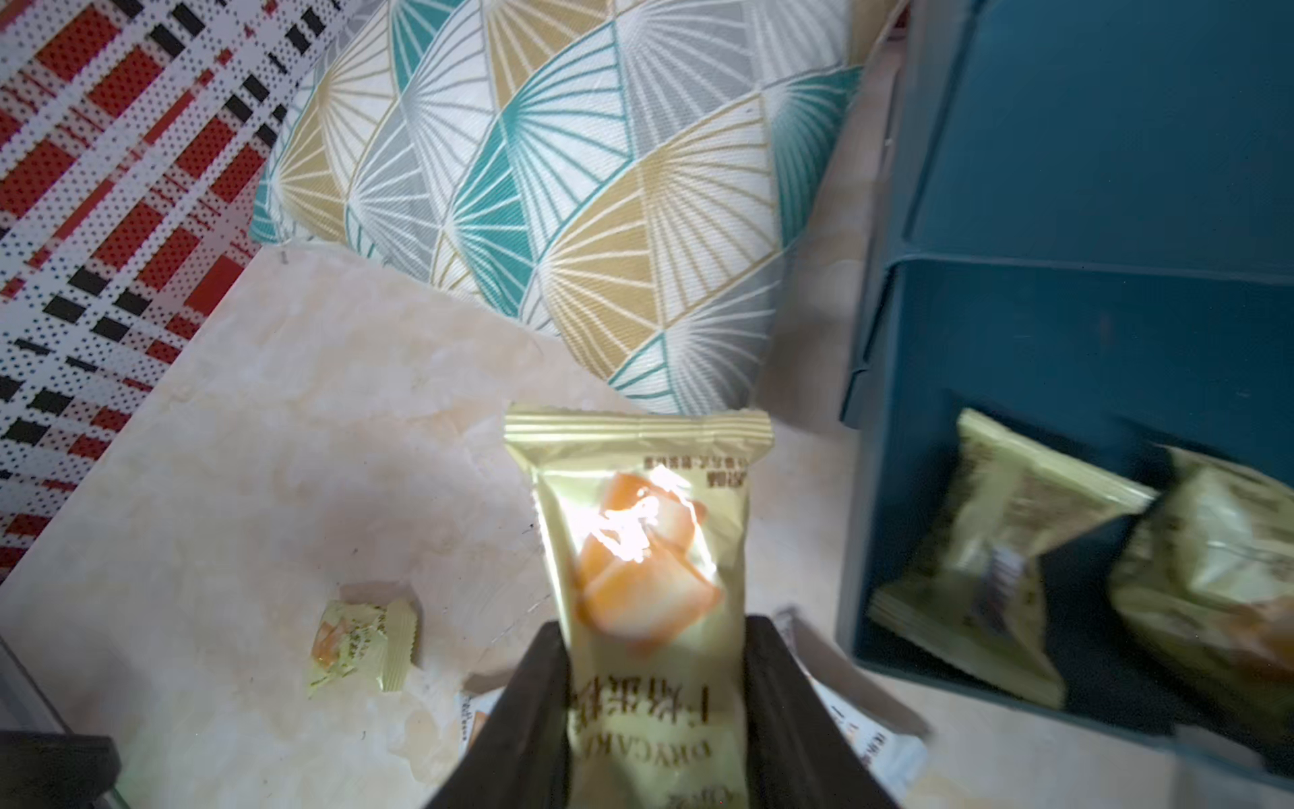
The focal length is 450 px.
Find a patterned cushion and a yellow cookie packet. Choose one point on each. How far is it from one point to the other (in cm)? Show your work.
Patterned cushion: at (573, 158), depth ~ 22.4 cm
Yellow cookie packet: at (366, 633), depth ~ 27.7 cm
Offset across the image ~ 28.0 cm
Depth offset = 27.7 - 22.4 = 5.3 cm
Total distance = sqrt(offset across the image**2 + depth offset**2) = sqrt(28.0**2 + 5.3**2) = 28.5 cm
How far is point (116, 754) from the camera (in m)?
0.313
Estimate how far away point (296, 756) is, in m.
0.285
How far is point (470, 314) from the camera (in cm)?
39.4
